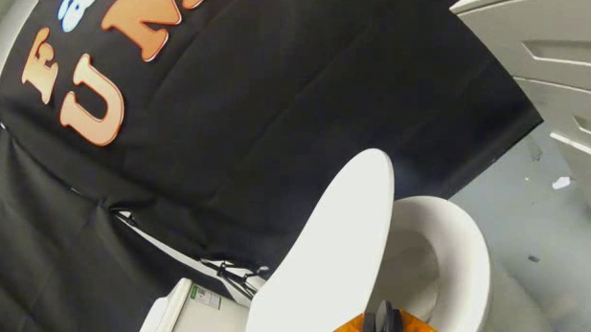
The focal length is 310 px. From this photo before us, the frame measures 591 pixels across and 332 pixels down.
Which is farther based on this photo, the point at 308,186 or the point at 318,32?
the point at 308,186

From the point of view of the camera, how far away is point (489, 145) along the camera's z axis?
39.48 inches

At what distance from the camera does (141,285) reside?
1185 millimetres

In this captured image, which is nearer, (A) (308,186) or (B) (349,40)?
(B) (349,40)

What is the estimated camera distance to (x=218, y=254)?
1.374 meters

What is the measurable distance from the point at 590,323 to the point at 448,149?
88.1cm

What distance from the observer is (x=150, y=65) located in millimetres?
947

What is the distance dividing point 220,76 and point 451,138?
2.780 feet

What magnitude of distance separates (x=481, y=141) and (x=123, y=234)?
1.697 metres

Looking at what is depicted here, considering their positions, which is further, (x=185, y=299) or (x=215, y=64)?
(x=215, y=64)

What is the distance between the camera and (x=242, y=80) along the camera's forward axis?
96.2 cm

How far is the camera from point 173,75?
3.159ft

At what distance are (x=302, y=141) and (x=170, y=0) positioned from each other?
76.6 centimetres

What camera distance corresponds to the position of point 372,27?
85.8 cm

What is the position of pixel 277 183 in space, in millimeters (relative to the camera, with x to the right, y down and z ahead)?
(-69, 72, 1146)

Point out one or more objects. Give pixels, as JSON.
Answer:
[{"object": "toilet lid", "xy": [323, 274]}, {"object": "grey floor", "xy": [573, 254]}, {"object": "seat ring", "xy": [463, 264]}]

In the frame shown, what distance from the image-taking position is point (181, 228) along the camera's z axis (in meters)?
1.296

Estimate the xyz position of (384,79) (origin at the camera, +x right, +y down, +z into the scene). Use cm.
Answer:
(27.4, -32.5, 93.7)
